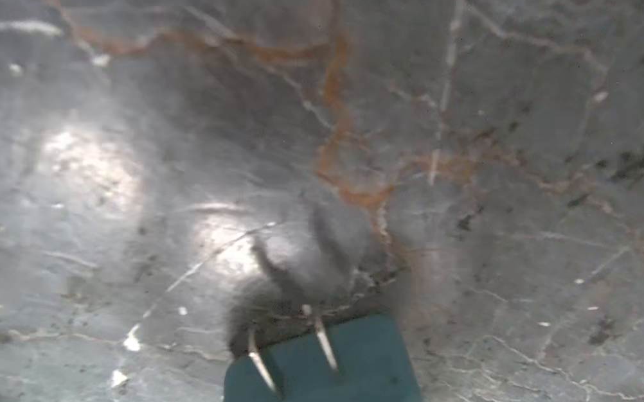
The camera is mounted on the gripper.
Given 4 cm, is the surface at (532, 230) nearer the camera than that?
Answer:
no
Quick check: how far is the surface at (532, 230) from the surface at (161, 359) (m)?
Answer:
approx. 0.086 m
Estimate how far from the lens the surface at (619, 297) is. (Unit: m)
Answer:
approx. 0.104 m
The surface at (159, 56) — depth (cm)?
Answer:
approx. 6.7 cm
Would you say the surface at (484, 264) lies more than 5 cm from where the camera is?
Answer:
yes
